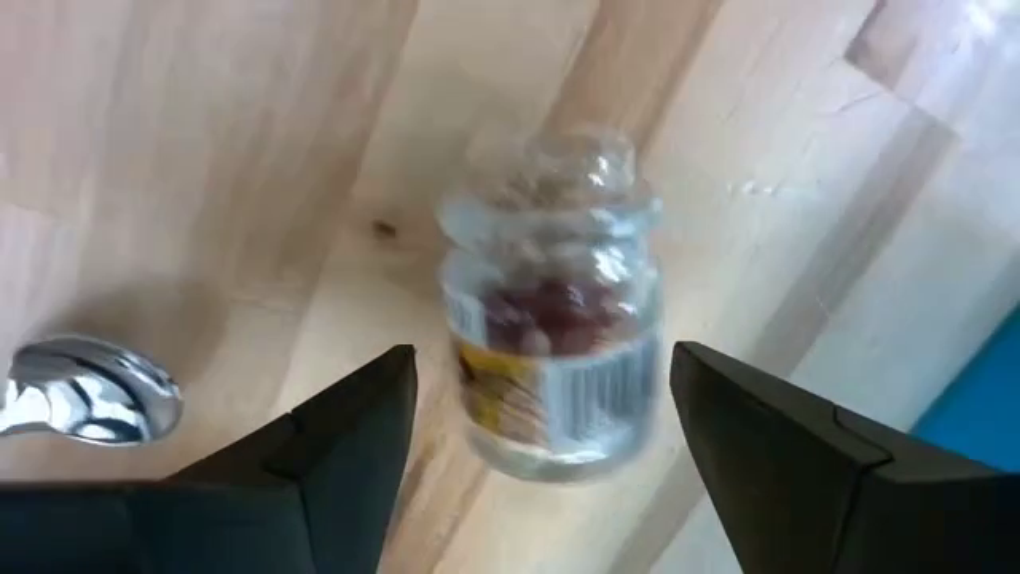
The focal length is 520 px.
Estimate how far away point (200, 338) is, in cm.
11.5
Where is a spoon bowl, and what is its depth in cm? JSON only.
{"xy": [88, 391], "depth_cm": 10.7}
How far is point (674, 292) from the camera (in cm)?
13.3
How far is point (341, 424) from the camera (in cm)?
7.1
